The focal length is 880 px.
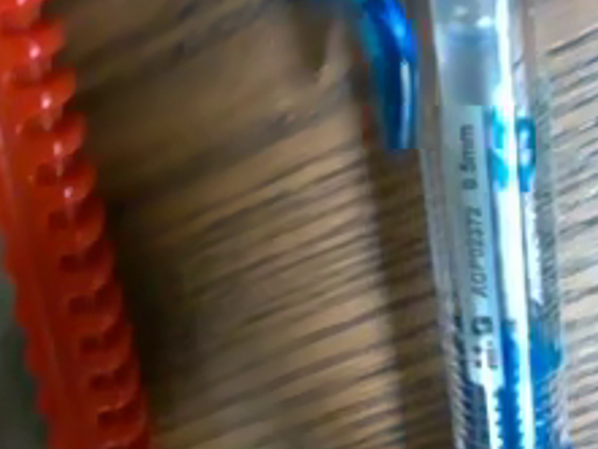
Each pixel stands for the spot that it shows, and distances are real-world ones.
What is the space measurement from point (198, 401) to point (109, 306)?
0.016m

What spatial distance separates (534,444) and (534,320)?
12 mm

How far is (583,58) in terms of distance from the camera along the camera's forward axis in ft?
0.262

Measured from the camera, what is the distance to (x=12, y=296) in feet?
0.277

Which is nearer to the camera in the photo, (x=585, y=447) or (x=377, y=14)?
(x=377, y=14)

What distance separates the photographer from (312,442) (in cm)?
9.4

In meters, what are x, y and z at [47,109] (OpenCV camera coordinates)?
(-0.022, -0.010, 0.075)

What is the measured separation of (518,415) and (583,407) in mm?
13

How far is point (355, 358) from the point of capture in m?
0.090

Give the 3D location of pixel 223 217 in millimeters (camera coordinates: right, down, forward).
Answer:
(-7, -1, 84)

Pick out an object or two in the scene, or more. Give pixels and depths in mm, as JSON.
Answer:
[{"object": "pen", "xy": [491, 209], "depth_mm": 78}, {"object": "cutter", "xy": [1, 209], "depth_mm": 77}]

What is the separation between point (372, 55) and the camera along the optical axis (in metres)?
0.077

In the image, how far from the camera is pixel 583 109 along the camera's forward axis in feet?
0.268

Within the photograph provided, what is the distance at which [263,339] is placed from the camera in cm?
8.9

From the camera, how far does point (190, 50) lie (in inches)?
3.07
